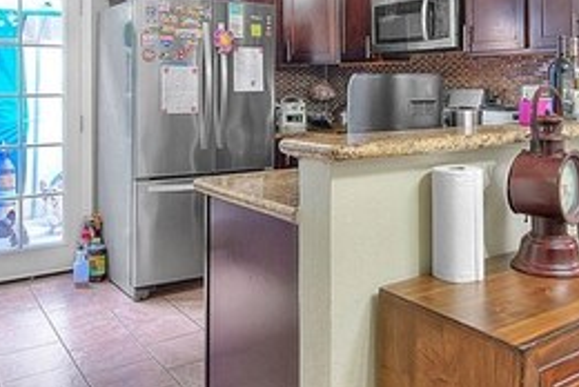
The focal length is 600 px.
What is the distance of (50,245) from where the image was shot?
4.28 m

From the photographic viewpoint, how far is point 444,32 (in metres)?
3.51

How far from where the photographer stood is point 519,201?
5.05ft

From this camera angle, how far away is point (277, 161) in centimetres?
433

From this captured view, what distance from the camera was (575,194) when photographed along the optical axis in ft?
5.12

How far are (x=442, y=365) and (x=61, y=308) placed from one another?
288cm

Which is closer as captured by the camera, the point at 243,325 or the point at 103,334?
the point at 243,325

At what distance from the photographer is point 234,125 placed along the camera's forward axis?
13.1ft

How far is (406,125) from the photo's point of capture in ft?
12.8

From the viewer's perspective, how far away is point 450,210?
150 cm

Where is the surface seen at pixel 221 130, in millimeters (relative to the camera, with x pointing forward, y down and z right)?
(3963, -443, -432)

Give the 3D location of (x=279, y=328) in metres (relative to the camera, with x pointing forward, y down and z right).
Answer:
(1.78, 0.36, -0.02)

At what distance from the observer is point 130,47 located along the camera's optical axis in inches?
142

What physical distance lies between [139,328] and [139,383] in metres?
0.63

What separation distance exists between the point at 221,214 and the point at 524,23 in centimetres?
209

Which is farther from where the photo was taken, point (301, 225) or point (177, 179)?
point (177, 179)

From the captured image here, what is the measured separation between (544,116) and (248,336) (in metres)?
1.11

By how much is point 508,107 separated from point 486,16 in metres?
0.64

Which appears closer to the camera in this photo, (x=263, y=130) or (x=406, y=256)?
(x=406, y=256)

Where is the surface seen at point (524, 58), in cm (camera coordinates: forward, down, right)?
(353, -85, 147)

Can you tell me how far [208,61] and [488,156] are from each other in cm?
250

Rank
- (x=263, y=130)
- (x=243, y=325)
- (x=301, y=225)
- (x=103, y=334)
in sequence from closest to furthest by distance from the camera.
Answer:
(x=301, y=225) → (x=243, y=325) → (x=103, y=334) → (x=263, y=130)

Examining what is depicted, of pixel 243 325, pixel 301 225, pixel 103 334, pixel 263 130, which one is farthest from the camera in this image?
pixel 263 130
